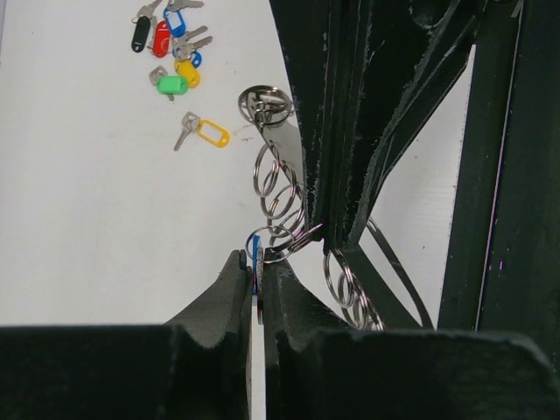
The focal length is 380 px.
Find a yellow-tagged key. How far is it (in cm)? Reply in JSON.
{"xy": [186, 70], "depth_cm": 48.2}
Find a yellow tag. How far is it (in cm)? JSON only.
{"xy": [220, 136], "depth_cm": 46.8}
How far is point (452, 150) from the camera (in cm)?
37.6
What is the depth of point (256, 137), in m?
0.451
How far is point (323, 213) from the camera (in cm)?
12.2
